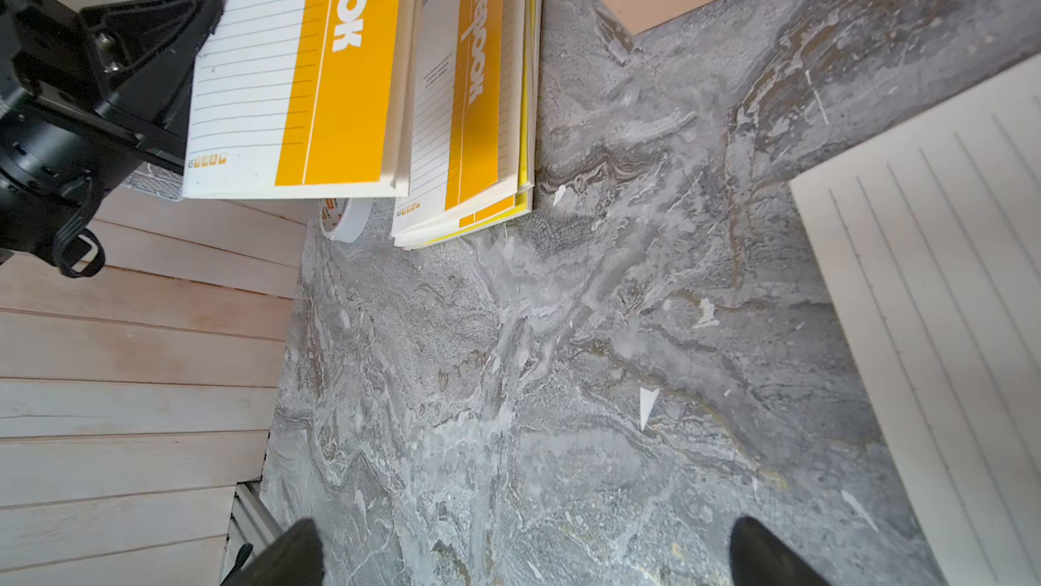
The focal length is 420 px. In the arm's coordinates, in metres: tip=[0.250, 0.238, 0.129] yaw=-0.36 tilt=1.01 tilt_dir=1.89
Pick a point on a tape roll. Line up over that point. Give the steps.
Tape roll: pixel (346, 217)
Spot straight below the gripper: (729, 491)
Gap right in the image ≈ -0.367 m
Gap up in the image ≈ 0.225 m
Image right, in the arm's axes = (cos(yaw), sin(yaw)) = (cos(-0.36), sin(-0.36)) = (0.936, -0.352)
Image up, in the arm's axes = (-sin(yaw), cos(yaw)) = (0.352, 0.936)
Move = gap right × image right + gap up × image up = -0.367 × (0.936, -0.352) + 0.225 × (0.352, 0.936) = (-0.264, 0.340) m
Goal = tip + move = (0.250, 0.238) + (-0.264, 0.340) = (-0.014, 0.578) m
Length of the move = √((-0.264)² + 0.340²) = 0.430 m
Lined up before moving (within 0.02 m)? 0.430 ≥ 0.02, so no
